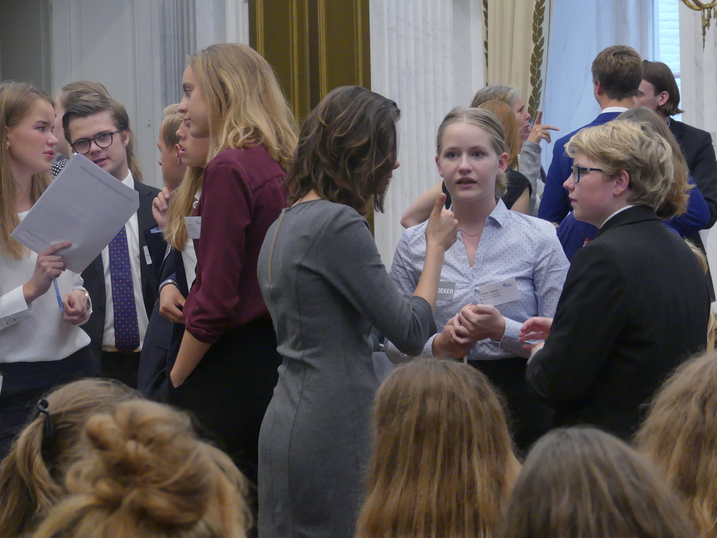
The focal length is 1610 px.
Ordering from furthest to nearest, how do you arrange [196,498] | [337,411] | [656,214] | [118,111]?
[118,111], [656,214], [337,411], [196,498]

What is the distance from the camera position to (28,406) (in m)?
5.29

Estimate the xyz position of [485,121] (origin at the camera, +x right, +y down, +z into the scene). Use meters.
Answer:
(0.41, -0.48, 5.23)

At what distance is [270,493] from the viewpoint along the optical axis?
392 cm

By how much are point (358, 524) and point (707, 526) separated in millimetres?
673

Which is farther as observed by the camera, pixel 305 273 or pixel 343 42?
pixel 343 42

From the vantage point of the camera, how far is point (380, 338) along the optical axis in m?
8.31

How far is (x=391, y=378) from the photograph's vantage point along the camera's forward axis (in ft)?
10.4

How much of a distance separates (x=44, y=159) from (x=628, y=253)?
2.59 m

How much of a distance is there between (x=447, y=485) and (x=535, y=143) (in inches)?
206

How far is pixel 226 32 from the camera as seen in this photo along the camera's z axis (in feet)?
43.5

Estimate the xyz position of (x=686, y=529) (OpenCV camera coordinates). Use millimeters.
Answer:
(404, 321, 1978)

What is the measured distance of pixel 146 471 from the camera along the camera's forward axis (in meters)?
2.21

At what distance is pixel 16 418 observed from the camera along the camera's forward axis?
5.27 m

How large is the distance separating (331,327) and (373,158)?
0.46 m

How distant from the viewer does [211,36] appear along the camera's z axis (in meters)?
13.2

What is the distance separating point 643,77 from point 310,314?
4.84 meters

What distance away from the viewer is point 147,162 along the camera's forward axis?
13.6 m

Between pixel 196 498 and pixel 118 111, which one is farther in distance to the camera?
pixel 118 111

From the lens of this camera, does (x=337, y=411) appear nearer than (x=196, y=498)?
No

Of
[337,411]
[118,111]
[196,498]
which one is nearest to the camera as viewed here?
[196,498]

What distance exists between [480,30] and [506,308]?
7704 mm

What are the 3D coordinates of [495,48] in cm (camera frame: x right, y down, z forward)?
(104, -168, 1220)
